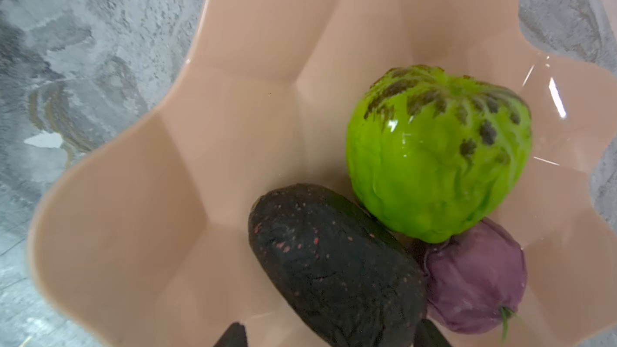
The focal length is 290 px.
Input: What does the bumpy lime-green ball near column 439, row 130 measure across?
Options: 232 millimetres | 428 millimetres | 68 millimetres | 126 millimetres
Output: 68 millimetres
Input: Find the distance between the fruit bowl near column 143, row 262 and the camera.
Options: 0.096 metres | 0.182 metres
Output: 0.096 metres
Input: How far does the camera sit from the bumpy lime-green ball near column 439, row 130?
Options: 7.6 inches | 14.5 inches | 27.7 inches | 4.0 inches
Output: 4.0 inches
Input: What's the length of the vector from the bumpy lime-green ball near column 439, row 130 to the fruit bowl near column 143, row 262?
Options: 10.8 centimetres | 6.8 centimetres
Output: 10.8 centimetres
